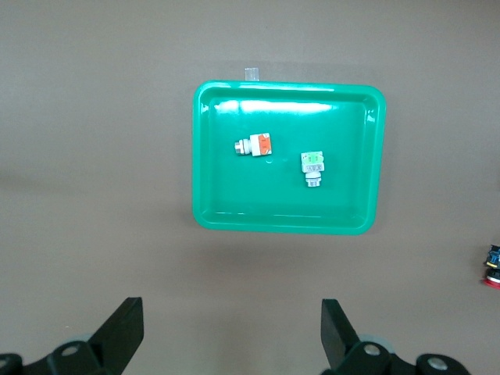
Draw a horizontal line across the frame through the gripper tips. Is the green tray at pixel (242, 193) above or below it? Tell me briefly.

In the frame, the green tray at pixel (242, 193) is above the gripper tips.

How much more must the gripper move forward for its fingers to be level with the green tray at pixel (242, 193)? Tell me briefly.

0.420 metres ahead.

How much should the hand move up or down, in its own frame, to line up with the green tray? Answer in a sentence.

Jog 0.021 metres up.

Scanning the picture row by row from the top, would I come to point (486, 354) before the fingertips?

No.

